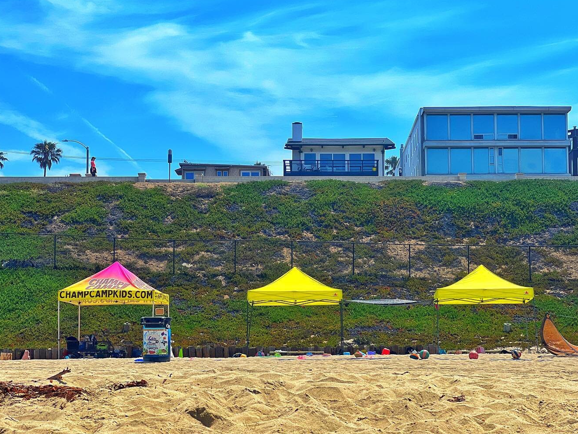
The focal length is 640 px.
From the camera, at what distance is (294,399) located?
864cm

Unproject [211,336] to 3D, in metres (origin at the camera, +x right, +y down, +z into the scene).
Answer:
(-2.84, 4.43, 23.51)

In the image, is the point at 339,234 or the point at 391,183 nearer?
the point at 339,234

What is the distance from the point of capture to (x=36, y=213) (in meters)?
37.9

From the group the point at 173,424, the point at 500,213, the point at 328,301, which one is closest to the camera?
the point at 173,424

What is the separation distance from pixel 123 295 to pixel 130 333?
16.6 ft

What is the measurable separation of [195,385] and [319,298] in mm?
11419

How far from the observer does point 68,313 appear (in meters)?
25.3

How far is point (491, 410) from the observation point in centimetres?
832

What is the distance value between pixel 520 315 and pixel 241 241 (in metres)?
14.4

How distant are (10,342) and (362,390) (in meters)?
17.0

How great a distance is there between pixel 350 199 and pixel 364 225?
427cm

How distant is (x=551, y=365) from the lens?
14508mm

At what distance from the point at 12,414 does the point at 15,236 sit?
2762 centimetres

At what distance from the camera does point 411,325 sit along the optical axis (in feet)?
80.6

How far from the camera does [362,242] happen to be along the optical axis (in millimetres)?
34189

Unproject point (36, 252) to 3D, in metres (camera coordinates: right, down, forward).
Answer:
(-12.49, 1.73, 31.52)

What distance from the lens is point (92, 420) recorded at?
7.87 m

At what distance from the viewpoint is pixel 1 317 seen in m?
24.3

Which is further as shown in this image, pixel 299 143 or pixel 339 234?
pixel 299 143

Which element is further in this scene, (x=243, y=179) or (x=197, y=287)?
(x=243, y=179)

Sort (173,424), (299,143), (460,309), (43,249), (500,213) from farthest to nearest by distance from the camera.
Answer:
(299,143), (500,213), (43,249), (460,309), (173,424)

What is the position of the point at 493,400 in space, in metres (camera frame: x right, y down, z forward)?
(2.83, 2.54, 8.80)
